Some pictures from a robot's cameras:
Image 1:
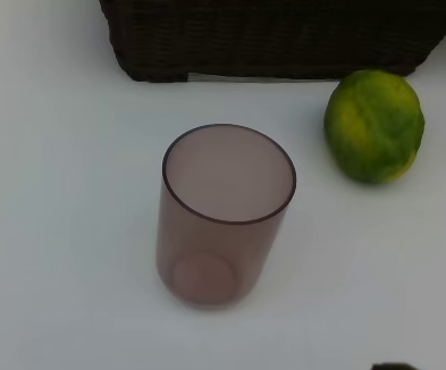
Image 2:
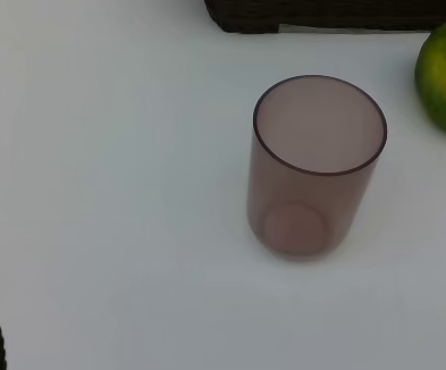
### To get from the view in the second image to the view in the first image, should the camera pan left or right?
Right

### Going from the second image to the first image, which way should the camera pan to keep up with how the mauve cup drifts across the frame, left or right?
Left

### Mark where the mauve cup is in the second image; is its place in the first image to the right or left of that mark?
Left

